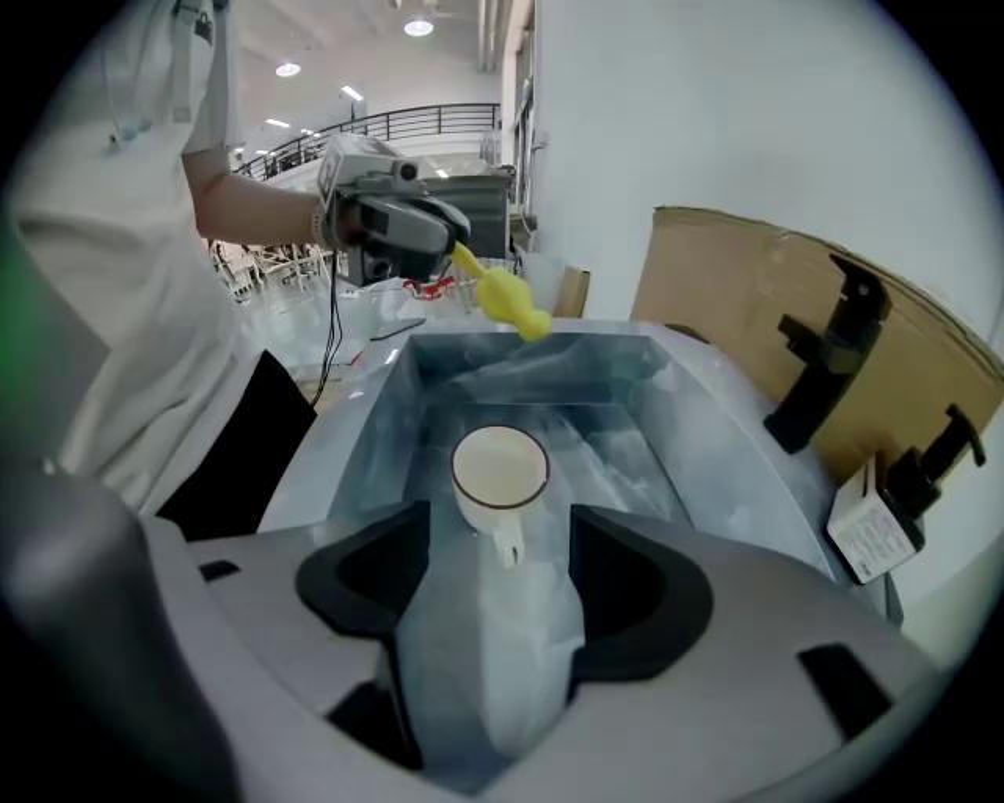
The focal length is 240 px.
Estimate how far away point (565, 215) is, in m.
0.968
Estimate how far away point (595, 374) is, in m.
0.348
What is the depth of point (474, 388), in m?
0.352
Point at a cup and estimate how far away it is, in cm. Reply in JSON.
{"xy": [499, 466], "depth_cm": 18.0}
